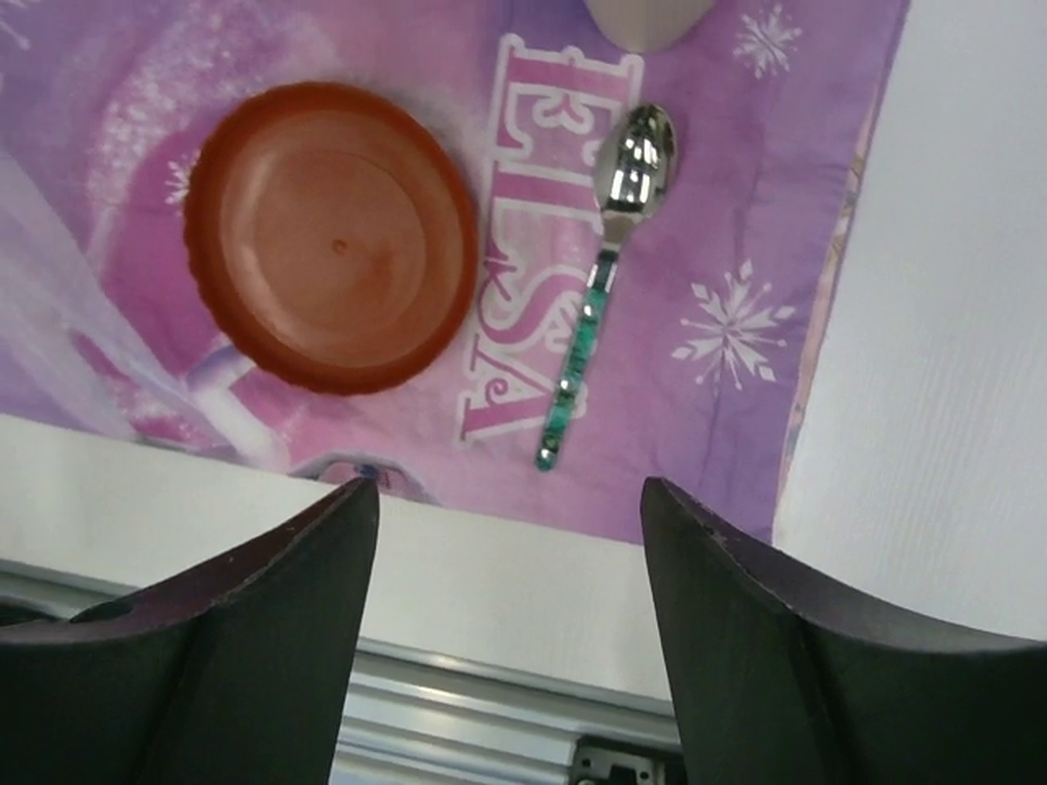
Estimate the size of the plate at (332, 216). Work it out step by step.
Real span ≈ 17.3 cm
Opposite edges: (331, 84), (331, 391)
Span in the image = 391 - 84 = 307 px
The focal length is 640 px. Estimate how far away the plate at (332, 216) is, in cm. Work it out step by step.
Depth = focal length · real span / span in the image = 640 · 17.3 / 307 = 36.1 cm
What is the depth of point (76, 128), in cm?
38.3
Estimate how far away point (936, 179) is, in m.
0.33
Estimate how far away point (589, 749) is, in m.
0.45
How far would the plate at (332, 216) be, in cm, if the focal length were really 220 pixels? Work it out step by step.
Depth = focal length · real span / span in the image = 220 · 17.3 / 307 = 12.4 cm
